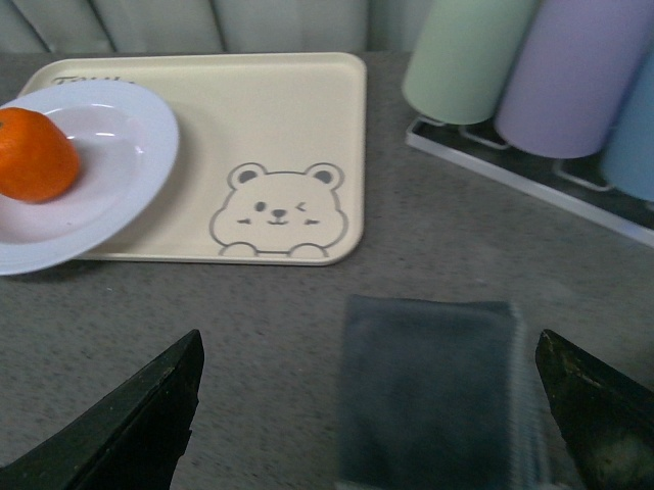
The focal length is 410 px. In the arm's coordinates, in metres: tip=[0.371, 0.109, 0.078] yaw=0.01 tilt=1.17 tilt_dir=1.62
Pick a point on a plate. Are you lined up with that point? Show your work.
Plate: at (121, 127)
Spot straight below the gripper: (364, 463)
Gap right in the picture ≈ -0.235 m
Gap up in the picture ≈ 0.305 m
Picture right, in the arm's axes = (cos(yaw), sin(yaw)) = (cos(0.01), sin(0.01)) = (1.000, 0.010)
Picture up, in the arm's axes = (-sin(yaw), cos(yaw)) = (-0.010, 1.000)
Move = gap right · picture right + gap up · picture up = -0.235 · (1.000, 0.010) + 0.305 · (-0.010, 1.000) = (-0.238, 0.303) m
New position = tip + move = (0.371, 0.109) + (-0.238, 0.303) = (0.133, 0.412) m
Length of the move = √((-0.238)² + 0.303²) = 0.385 m
Lined up (within 0.02 m)? 0.385 ≥ 0.02, so no
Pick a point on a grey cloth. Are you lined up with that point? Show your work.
Grey cloth: at (436, 398)
Spot straight below the gripper: (364, 463)
Gap right in the picture ≈ 0.046 m
Gap up in the picture ≈ 0.036 m
Picture right, in the arm's axes = (cos(yaw), sin(yaw)) = (cos(0.01), sin(0.01)) = (1.000, 0.010)
Picture up, in the arm's axes = (-sin(yaw), cos(yaw)) = (-0.010, 1.000)
Move = gap right · picture right + gap up · picture up = 0.046 · (1.000, 0.010) + 0.036 · (-0.010, 1.000) = (0.046, 0.036) m
New position = tip + move = (0.371, 0.109) + (0.046, 0.036) = (0.417, 0.145) m
Length of the move = √(0.046² + 0.036²) = 0.058 m
Lined up (within 0.02 m)? 0.058 ≥ 0.02, so no
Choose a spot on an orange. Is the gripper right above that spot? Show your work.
Orange: at (39, 160)
Spot straight below the gripper: (364, 463)
Gap right in the picture ≈ -0.257 m
Gap up in the picture ≈ 0.214 m
Picture right, in the arm's axes = (cos(yaw), sin(yaw)) = (cos(0.01), sin(0.01)) = (1.000, 0.010)
Picture up, in the arm's axes = (-sin(yaw), cos(yaw)) = (-0.010, 1.000)
Move = gap right · picture right + gap up · picture up = -0.257 · (1.000, 0.010) + 0.214 · (-0.010, 1.000) = (-0.259, 0.211) m
New position = tip + move = (0.371, 0.109) + (-0.259, 0.211) = (0.112, 0.320) m
Length of the move = √((-0.259)² + 0.211²) = 0.334 m
Lined up (within 0.02 m)? 0.334 ≥ 0.02, so no
